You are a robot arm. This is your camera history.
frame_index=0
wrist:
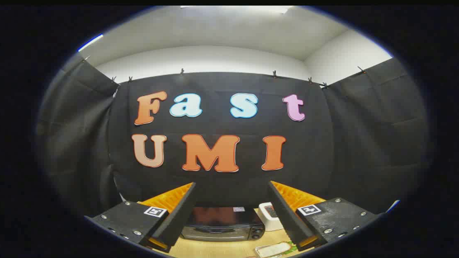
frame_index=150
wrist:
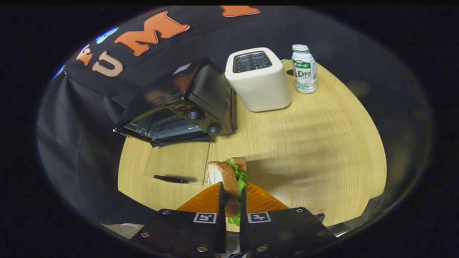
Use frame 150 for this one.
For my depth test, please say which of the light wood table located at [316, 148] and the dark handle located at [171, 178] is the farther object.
The dark handle
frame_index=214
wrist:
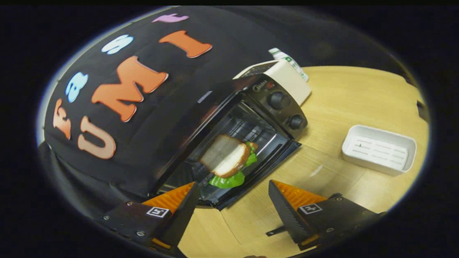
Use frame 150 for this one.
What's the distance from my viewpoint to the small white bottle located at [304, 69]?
About 27.7 centimetres
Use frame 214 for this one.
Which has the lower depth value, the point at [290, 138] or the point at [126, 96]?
The point at [290, 138]
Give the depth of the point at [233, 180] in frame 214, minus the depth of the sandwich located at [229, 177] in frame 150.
12.3 centimetres
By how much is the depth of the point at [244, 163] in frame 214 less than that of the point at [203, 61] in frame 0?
138.1 centimetres
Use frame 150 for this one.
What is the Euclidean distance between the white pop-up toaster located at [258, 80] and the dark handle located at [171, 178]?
About 38.2 centimetres
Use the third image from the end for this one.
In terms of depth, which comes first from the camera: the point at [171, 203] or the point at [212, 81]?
The point at [171, 203]
